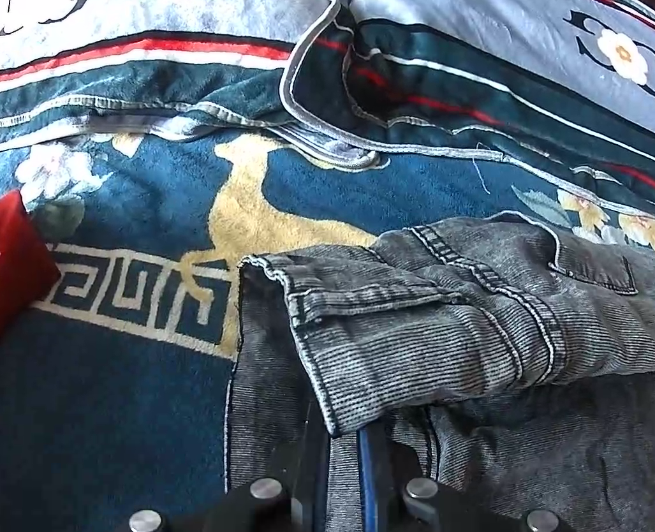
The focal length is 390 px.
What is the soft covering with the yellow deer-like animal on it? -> It looks like a patterned blanket.
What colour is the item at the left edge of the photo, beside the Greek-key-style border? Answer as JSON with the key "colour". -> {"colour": "red"}
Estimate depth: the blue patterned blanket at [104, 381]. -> 19.9 centimeters
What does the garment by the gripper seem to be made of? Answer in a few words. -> Ribbed, denim-like fabric
